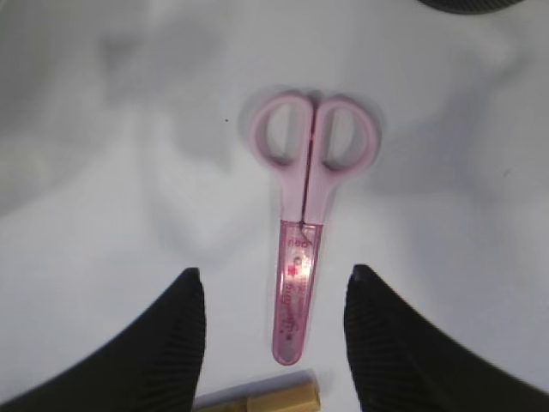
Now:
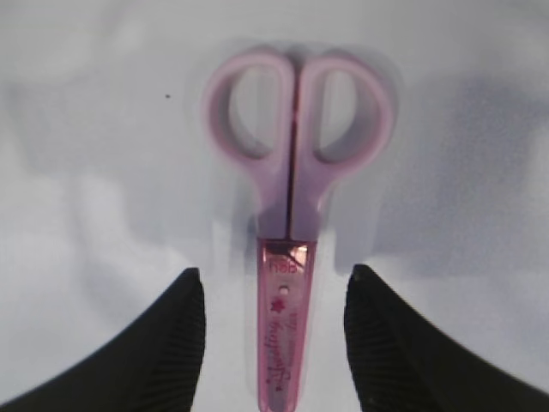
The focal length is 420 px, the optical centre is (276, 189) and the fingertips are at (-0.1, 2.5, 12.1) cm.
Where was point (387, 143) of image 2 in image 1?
[373, 159]
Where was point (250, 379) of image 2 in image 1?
[267, 330]
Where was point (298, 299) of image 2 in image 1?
[308, 267]
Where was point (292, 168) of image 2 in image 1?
[308, 172]
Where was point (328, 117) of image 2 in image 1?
[335, 138]
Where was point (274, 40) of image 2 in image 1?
[301, 87]
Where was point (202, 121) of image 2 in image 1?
[248, 139]
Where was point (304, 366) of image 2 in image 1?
[309, 323]
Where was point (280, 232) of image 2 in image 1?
[297, 217]
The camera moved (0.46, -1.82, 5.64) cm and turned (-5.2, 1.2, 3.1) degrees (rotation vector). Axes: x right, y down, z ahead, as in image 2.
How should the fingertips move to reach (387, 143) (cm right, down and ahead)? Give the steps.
Match in image 1: (373, 159)
Lens distortion: small
With the camera's turn undone = (373, 159) rotated by (5.2, -1.2, -3.1) degrees = (362, 116)
Parallax in y = 116 − 143 = -27 px
Pixels from centre = 116 − 189 = -73 px
Depth = (focal length × move down − pixels from centre × move ahead) / parallax = (420 × (-1.82) − (-73) × 5.64) / (-27) = (-764.4 − (-411.72)) / (-27) = -352.68 / (-27) = 13.1 cm
Right of the camera = (x − centre x) × depth / focal length = (387 − 276) × 13.1 / 420 = 3.5 cm
Down from the camera = (y − centre y) × depth / focal length = (143 − 189) × 13.1 / 420 = -1.4 cm
From the fingertips = (right, down, depth) − fingertips = (3.5, -1.4, 13.1) − (-0.1, 2.5, 12.1) = (3.6, -3.9, 1.0) cm
Between the fingers? no
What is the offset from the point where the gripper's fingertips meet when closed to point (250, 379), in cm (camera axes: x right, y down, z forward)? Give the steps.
Match in image 1: (267, 330)
Lens distortion: small
With the camera's turn undone = (267, 330) rotated by (5.2, -1.2, -3.1) degrees = (265, 289)
Parallax in y = 289 − 379 = -90 px
Pixels from centre = 289 − 189 = 100 px
Depth = (focal length × move down − pixels from centre × move ahead) / parallax = (420 × (-1.82) − 100 × 5.64) / (-90) = (-764.4 − 564) / (-90) = -1328.4 / (-90) = 14.8 cm
Right of the camera = (x − centre x) × depth / focal length = (250 − 276) × 14.8 / 420 = -0.9 cm
Down from the camera = (y − centre y) × depth / focal length = (379 − 189) × 14.8 / 420 = 6.7 cm
From the fingertips = (right, down, depth) − fingertips = (-0.9, 6.7, 14.8) − (-0.1, 2.5, 12.1) = (-0.8, 4.2, 2.7) cm
Between the fingers? no
